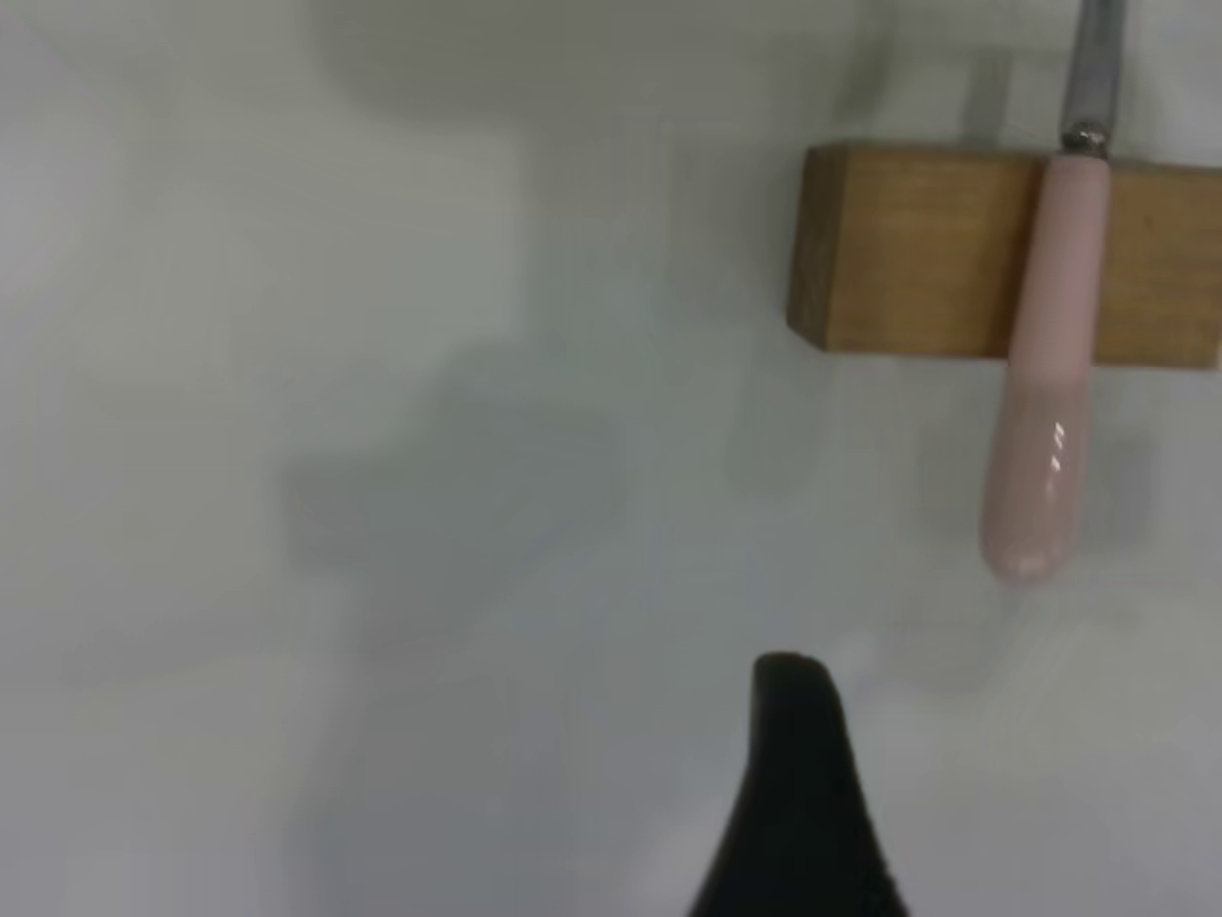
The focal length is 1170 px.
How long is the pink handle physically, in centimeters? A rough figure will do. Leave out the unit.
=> 6
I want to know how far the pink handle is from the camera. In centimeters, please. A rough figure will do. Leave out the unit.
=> 16
